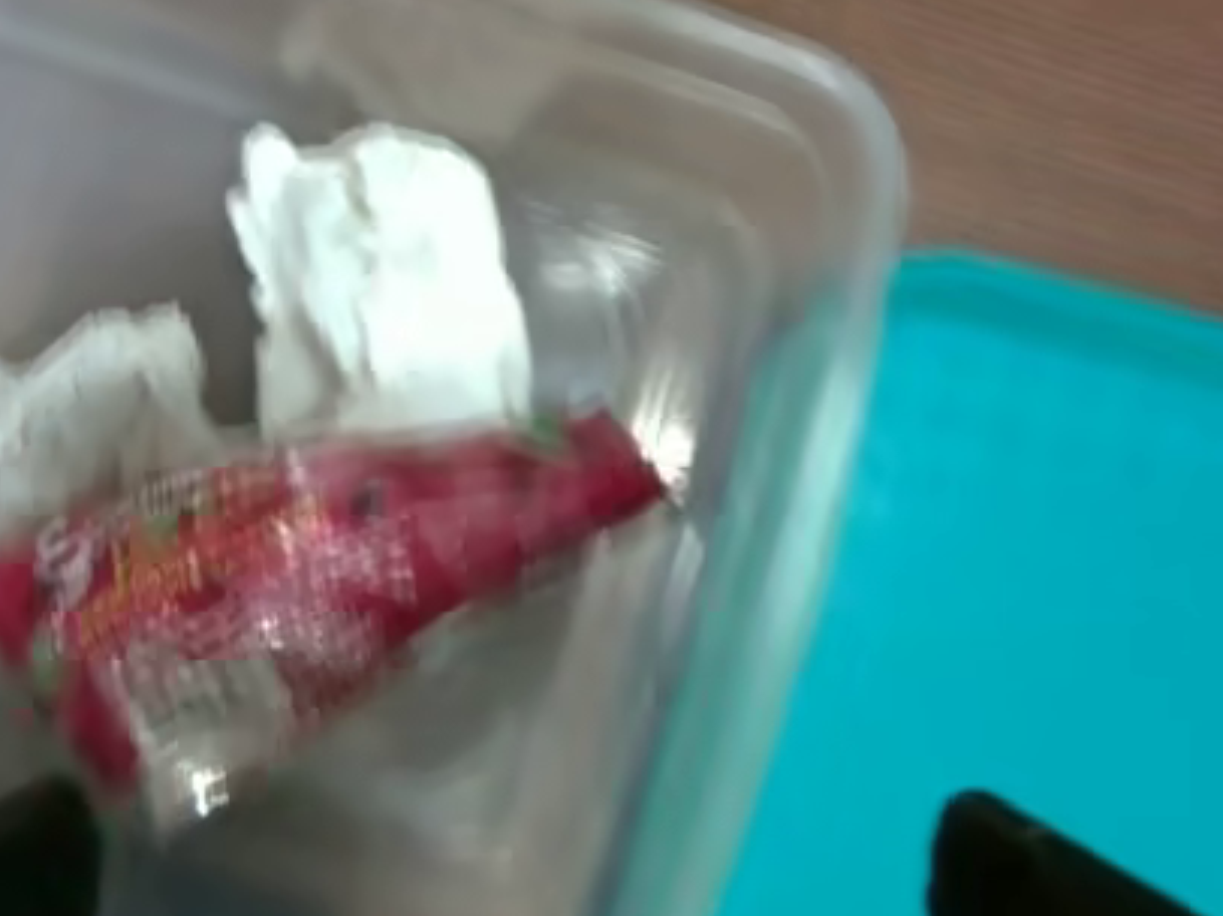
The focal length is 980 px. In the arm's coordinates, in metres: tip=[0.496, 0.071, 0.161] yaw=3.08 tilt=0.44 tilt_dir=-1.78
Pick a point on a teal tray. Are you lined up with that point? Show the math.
Teal tray: pixel (1149, 640)
Spot straight below the gripper: (474, 632)
Gap right in the image ≈ 0.181 m
Gap up in the image ≈ -0.010 m
Image right, in the arm's axes = (cos(yaw), sin(yaw)) = (cos(3.08), sin(3.08)) = (-0.998, 0.062)
Image up, in the arm's axes = (-sin(yaw), cos(yaw)) = (-0.062, -0.998)
Move = gap right · image right + gap up · image up = 0.181 · (-0.998, 0.062) + (-0.010) · (-0.062, -0.998) = (-0.180, 0.021) m
New position = tip + move = (0.496, 0.071) + (-0.180, 0.021) = (0.316, 0.092) m
Length of the move = √((-0.180)² + 0.021²) = 0.181 m
Lined up (within 0.02 m)? 0.181 ≥ 0.02, so no
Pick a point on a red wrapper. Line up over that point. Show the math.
Red wrapper: pixel (203, 613)
Spot straight below the gripper: (474, 632)
Gap right in the image ≈ -0.057 m
Gap up in the image ≈ 0.002 m
Image right, in the arm's axes = (cos(yaw), sin(yaw)) = (cos(3.08), sin(3.08)) = (-0.998, 0.062)
Image up, in the arm's axes = (-sin(yaw), cos(yaw)) = (-0.062, -0.998)
Move = gap right · image right + gap up · image up = -0.057 · (-0.998, 0.062) + 0.002 · (-0.062, -0.998) = (0.057, -0.006) m
New position = tip + move = (0.496, 0.071) + (0.057, -0.006) = (0.553, 0.065) m
Length of the move = √(0.057² + (-0.006)²) = 0.057 m
Already lined up (within 0.02 m)? 0.057 ≥ 0.02, so no
